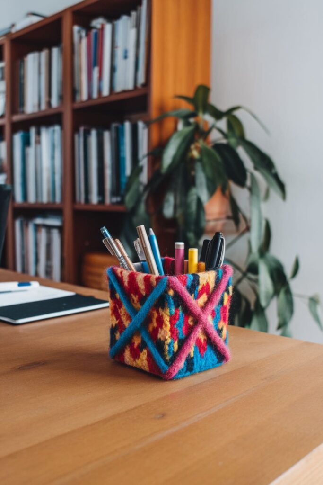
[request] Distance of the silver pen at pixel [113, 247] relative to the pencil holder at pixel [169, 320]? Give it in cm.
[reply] 10.7
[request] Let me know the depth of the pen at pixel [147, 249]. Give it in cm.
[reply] 75.0
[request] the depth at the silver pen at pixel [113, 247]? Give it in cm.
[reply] 77.3
